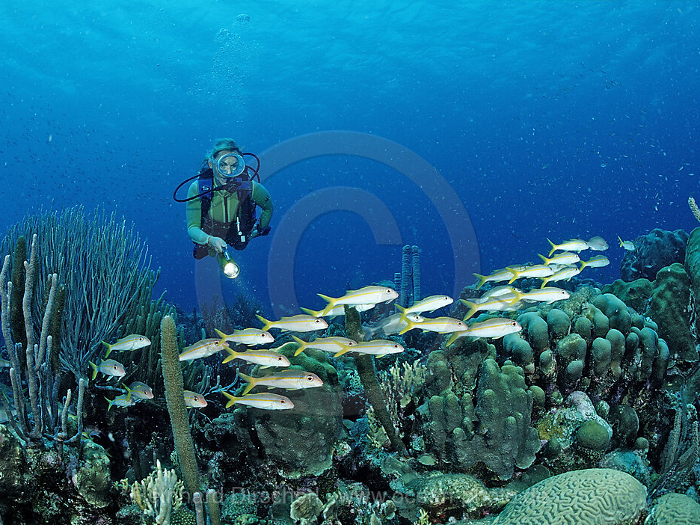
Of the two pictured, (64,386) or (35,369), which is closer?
(35,369)

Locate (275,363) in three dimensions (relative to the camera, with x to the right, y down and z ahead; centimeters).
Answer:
(-67, 90, 356)

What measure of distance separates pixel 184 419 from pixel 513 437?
2794 mm

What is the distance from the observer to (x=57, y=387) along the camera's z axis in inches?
131

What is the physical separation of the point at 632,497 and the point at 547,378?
1.49 m

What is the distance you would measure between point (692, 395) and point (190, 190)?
7.68m

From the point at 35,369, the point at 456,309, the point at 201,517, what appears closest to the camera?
the point at 201,517

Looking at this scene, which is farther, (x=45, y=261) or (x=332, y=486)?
(x=45, y=261)

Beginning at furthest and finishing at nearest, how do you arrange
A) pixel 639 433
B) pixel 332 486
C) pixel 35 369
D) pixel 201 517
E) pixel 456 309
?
1. pixel 456 309
2. pixel 639 433
3. pixel 332 486
4. pixel 35 369
5. pixel 201 517

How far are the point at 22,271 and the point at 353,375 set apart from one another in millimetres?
4000

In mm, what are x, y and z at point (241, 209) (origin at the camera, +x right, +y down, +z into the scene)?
(-2004, -967, 7292)

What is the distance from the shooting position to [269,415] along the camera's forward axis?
141 inches

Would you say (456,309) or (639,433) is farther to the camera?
(456,309)

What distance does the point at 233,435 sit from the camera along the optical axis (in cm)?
404

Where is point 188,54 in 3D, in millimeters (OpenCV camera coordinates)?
(-13622, -17502, 33388)

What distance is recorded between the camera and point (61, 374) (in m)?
4.52

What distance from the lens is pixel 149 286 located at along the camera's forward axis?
18.8ft

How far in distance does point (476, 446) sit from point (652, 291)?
13.4 feet

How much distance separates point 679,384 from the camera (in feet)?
15.7

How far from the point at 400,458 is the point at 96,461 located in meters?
2.68

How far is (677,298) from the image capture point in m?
5.44

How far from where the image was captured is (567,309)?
187 inches

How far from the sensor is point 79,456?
10.8 ft
